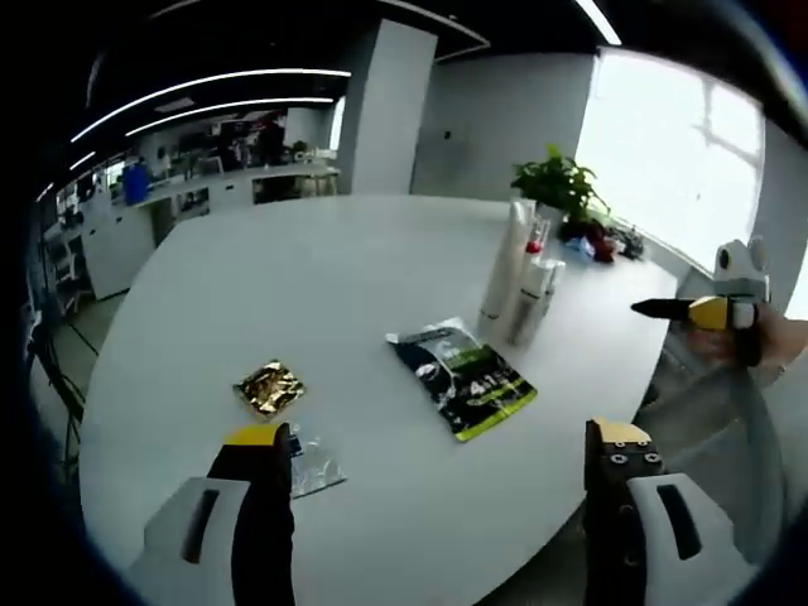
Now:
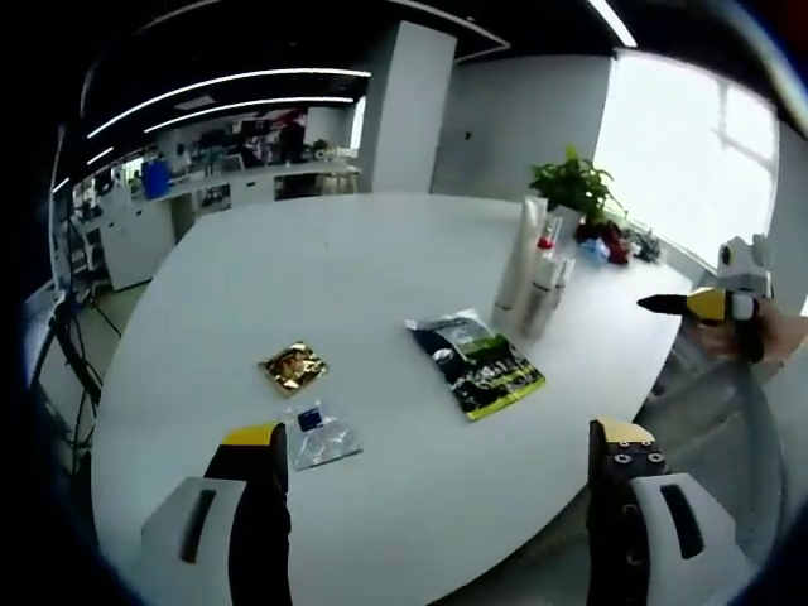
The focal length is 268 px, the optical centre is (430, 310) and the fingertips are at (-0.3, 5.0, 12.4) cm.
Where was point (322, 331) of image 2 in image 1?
[300, 347]
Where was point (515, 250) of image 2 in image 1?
[502, 255]
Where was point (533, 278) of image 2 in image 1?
[521, 284]
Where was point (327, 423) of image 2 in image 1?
[307, 451]
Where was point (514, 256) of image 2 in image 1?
[501, 262]
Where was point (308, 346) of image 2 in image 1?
[284, 365]
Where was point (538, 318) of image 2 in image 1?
[527, 327]
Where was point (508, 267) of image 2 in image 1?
[494, 273]
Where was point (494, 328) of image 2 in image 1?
[480, 338]
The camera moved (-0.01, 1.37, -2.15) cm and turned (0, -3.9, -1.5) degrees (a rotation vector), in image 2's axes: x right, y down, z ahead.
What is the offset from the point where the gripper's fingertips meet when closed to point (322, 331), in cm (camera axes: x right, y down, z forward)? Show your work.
Match in image 1: (300, 347)
Lens distortion: too large to triangulate
Estimated depth ≈ 31.3 cm
Right of the camera ≈ -13.4 cm
Down from the camera ≈ 2.5 cm
From the fingertips = (right, down, depth) - fingertips = (-13.4, 2.5, 31.3) - (-0.3, 5.0, 12.4) = (-13.1, -2.5, 18.9) cm
Between the fingers? no
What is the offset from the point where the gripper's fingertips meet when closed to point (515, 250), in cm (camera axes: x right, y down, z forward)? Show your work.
Match in image 1: (502, 255)
Lens distortion: small
Without the rotation = (502, 255) rotated by (0, 3.9, 1.5) degrees = (523, 256)
Shift in x = 523 - 515 = 8 px, too small to triangulate
Estimated depth ≈ 31.6 cm
Right of the camera ≈ 10.6 cm
Down from the camera ≈ -7.5 cm
From the fingertips = (right, down, depth) - fingertips = (10.6, -7.5, 31.6) - (-0.3, 5.0, 12.4) = (10.9, -12.5, 19.2) cm
Between the fingers? no
